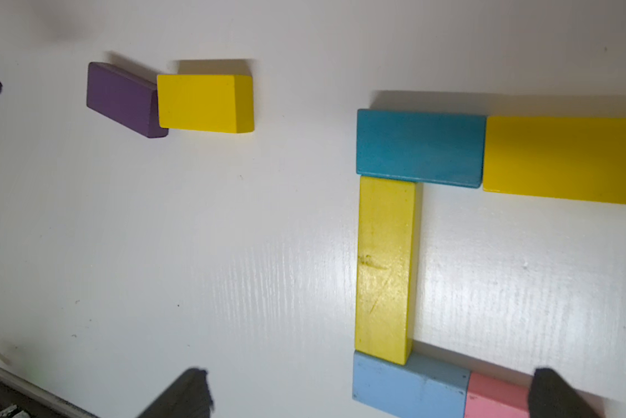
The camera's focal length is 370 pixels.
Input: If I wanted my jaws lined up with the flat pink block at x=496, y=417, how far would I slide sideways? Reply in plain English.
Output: I need to move sideways to line up with the flat pink block at x=496, y=417, and the move is 6.1 centimetres to the right.
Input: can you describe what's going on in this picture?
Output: several colored blocks are lying on a shiny white surface. a purple one and a yellow one touch at the upper left, while teal, yellow, light blue and pink ones are arranged like part of a frame on the right. two dark gripper tips poke in at the bottom edge.
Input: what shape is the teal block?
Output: it's a rectangular block.
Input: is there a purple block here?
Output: yes, at the upper left
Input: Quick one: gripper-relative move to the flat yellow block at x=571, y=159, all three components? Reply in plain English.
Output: I can touch the flat yellow block at x=571, y=159 with my fingertips by moving 8.0 centimetres to the right, 3.1 centimetres up and 7.3 centimetres forward.
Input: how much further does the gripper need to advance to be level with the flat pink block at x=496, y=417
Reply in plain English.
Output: The forward distance from the fingertips along the gripper's axis to the flat pink block at x=496, y=417 is 4.8 centimetres.
